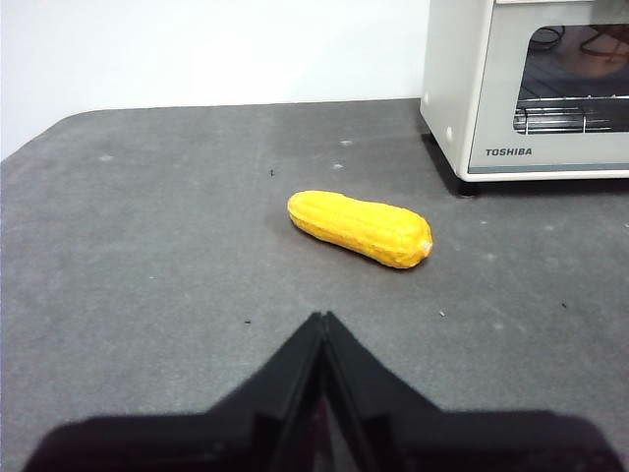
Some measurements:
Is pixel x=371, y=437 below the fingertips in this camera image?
yes
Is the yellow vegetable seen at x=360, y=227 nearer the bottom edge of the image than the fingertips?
no
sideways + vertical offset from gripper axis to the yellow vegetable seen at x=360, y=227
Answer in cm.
right: 2.8; down: 4.2
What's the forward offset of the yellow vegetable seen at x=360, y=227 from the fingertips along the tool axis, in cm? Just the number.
21.8
